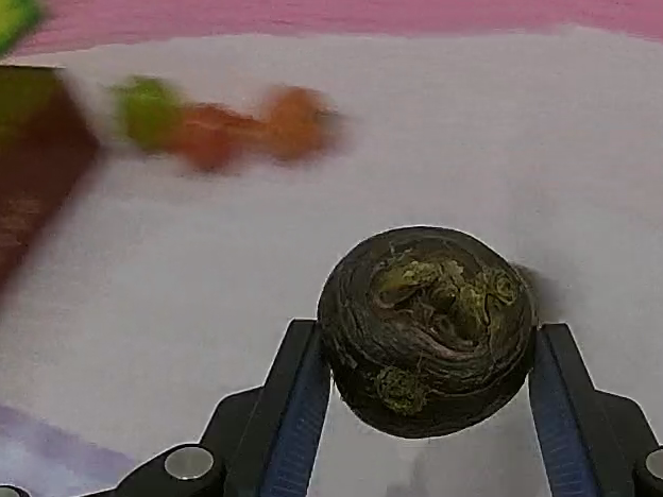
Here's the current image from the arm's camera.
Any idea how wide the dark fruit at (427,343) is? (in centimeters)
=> 3.8
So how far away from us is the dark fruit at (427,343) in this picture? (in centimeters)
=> 10.5
